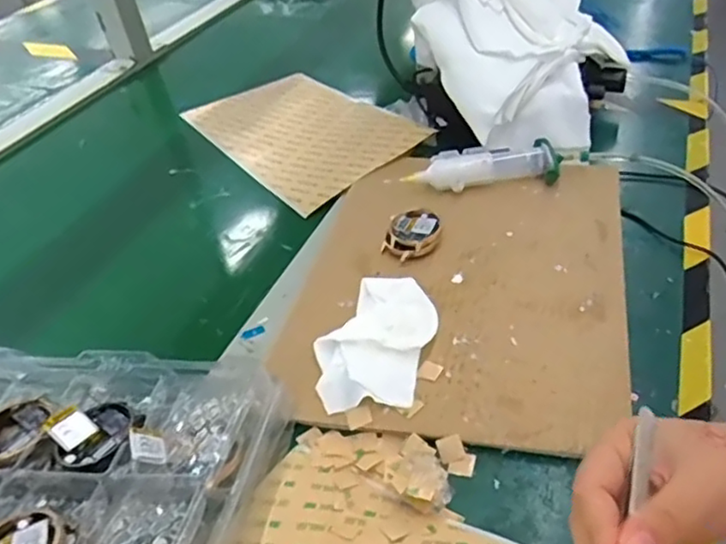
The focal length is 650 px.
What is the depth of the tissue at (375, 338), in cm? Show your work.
Edge pixels: (384, 277), (385, 407)
Physical size ~ 9.2 cm
Size in the image = sqrt((385 - 384)**2 + (407 - 277)**2) = 130 px
Distance = focal length * physical size / size in the image = 650 * 9.2 / 130 = 46.0 cm
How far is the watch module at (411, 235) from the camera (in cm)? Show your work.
Edge pixels: (385, 235), (440, 235)
Physical size ~ 4.6 cm
Size in the image = 440 - 385 = 55 px
Distance = focal length * physical size / size in the image = 650 * 4.6 / 55 = 54.4 cm
